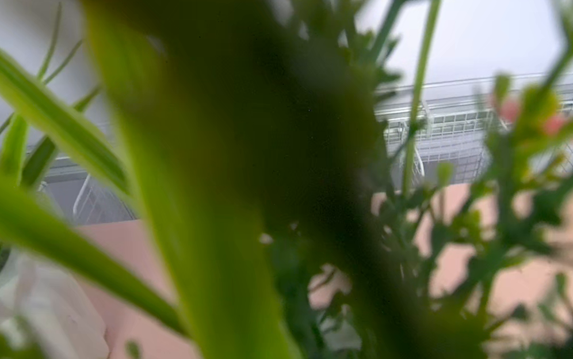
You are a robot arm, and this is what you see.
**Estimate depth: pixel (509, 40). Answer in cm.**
41 cm

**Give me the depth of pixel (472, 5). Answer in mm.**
398 mm

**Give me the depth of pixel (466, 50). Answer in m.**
0.42 m

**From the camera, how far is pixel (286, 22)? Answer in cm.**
5 cm

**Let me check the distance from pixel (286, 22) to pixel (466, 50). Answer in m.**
0.44 m

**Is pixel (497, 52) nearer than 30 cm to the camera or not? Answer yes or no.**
no

